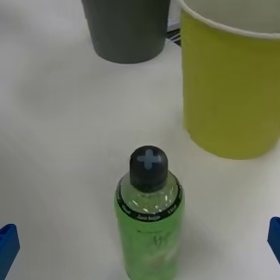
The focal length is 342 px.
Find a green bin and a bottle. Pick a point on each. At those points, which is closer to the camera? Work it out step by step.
Green bin: pixel (257, 59), depth ≈ 36.3 cm
Bottle: pixel (150, 234), depth ≈ 28.5 cm
Depths: 28.5 < 36.3
Closer: bottle
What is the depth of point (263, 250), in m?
0.418
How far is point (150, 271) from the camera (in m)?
0.345
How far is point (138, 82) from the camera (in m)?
0.651
